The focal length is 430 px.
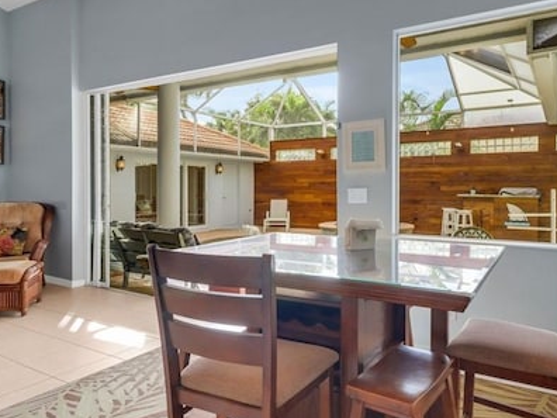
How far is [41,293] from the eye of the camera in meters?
4.93

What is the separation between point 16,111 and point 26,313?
3070 mm

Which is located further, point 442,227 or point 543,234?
point 442,227

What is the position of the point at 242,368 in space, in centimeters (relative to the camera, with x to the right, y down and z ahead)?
(-12, 53, 144)

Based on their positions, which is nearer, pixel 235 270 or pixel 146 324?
pixel 235 270

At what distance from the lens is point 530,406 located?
2.33 metres

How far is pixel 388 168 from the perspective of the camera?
323cm

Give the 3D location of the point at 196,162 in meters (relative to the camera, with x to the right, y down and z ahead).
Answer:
(-2.20, -1.26, 11.77)

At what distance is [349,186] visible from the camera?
3.41 metres

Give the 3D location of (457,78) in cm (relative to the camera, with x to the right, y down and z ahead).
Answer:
(158, -115, 369)

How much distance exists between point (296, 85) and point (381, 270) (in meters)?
8.09

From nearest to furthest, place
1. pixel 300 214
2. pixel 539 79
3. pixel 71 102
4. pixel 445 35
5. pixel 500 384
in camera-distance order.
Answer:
pixel 500 384 → pixel 445 35 → pixel 539 79 → pixel 71 102 → pixel 300 214

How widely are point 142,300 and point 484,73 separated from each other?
13.7 ft

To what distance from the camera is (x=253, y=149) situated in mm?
12252

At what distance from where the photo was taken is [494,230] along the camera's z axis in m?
3.29

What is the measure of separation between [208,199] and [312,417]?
10585 mm

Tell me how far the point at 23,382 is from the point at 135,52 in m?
3.51

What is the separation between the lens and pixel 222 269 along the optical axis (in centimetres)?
120

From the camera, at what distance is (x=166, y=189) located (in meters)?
7.48

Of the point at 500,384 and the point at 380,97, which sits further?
the point at 380,97

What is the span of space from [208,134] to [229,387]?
10370 millimetres

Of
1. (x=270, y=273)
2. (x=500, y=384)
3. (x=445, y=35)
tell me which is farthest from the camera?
(x=445, y=35)

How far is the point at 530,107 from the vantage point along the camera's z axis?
4.37m
